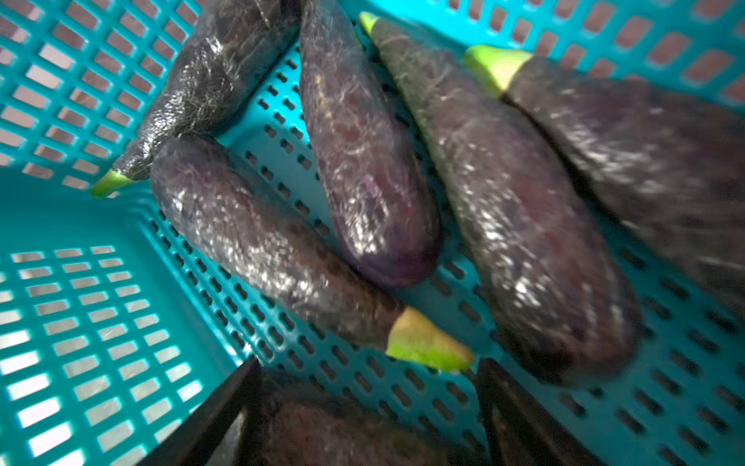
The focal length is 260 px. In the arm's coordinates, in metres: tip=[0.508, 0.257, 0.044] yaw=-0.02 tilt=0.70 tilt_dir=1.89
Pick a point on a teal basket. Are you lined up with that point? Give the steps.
Teal basket: at (130, 324)
Spot straight below the gripper: (383, 359)
Gap right in the image ≈ -0.129 m
Gap up in the image ≈ 0.009 m
Image right, in the arm's axes = (cos(yaw), sin(yaw)) = (cos(-0.02), sin(-0.02)) = (1.000, -0.020)
Image up, in the arm's axes = (-sin(yaw), cos(yaw)) = (0.020, 1.000)
Move = gap right * image right + gap up * image up = -0.129 * (1.000, -0.020) + 0.009 * (0.020, 1.000) = (-0.129, 0.012) m
Target = tip + move = (0.508, 0.257) + (-0.129, 0.012) = (0.379, 0.269) m
Distance to move = sqrt((-0.129)^2 + 0.012^2) = 0.130 m
Lined up (within 0.02 m)? 0.130 >= 0.02, so no
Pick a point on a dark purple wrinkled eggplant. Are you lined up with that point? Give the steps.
Dark purple wrinkled eggplant: at (223, 209)
Spot straight below the gripper: (383, 359)
Gap right in the image ≈ -0.059 m
Gap up in the image ≈ 0.058 m
Image right, in the arm's axes = (cos(yaw), sin(yaw)) = (cos(-0.02), sin(-0.02)) = (1.000, -0.020)
Image up, in the arm's axes = (-sin(yaw), cos(yaw)) = (0.020, 1.000)
Move = gap right * image right + gap up * image up = -0.059 * (1.000, -0.020) + 0.058 * (0.020, 1.000) = (-0.058, 0.059) m
Target = tip + move = (0.508, 0.257) + (-0.058, 0.059) = (0.450, 0.316) m
Distance to move = sqrt((-0.058)^2 + 0.059^2) = 0.083 m
Lined up (within 0.02 m)? 0.083 >= 0.02, so no
